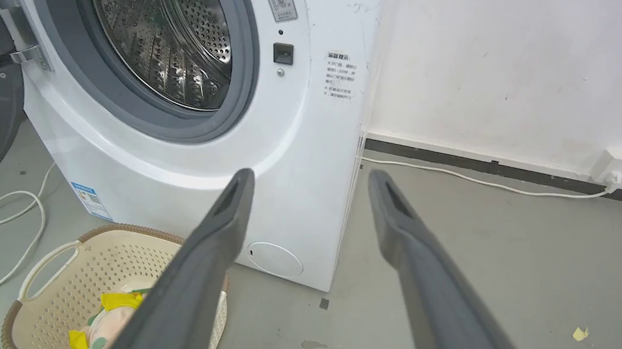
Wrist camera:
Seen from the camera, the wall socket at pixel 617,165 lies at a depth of 75.5cm.
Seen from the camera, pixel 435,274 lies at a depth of 7.1cm.
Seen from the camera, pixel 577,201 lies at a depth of 82.9cm.
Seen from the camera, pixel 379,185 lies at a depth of 10.0cm.
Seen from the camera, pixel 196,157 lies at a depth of 46.4cm.
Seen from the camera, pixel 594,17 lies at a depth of 59.7cm.
